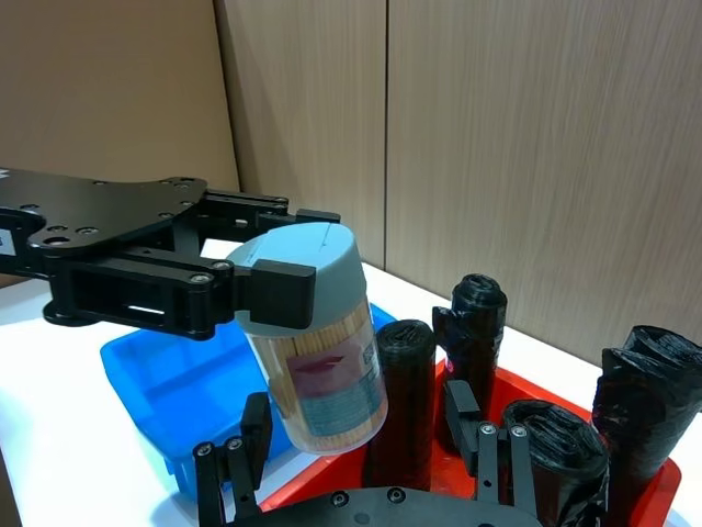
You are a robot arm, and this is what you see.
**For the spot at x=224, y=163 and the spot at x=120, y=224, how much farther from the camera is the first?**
roughly 73.5 cm

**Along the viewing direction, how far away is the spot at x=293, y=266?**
roughly 12.8 cm

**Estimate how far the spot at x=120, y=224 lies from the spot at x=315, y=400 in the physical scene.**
roughly 8.8 cm

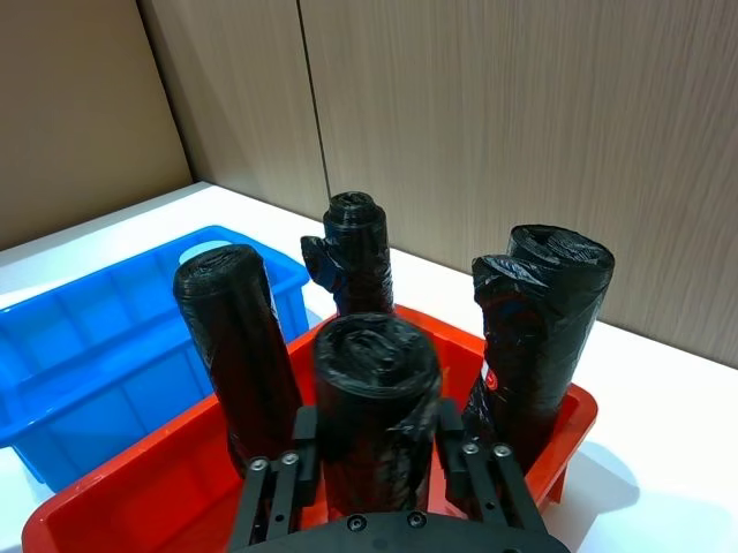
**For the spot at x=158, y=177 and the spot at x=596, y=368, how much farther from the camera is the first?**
roughly 47.6 cm

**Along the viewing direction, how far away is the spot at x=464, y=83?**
roughly 39.7 cm

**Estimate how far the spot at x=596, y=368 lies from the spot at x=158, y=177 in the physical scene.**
roughly 78.3 cm

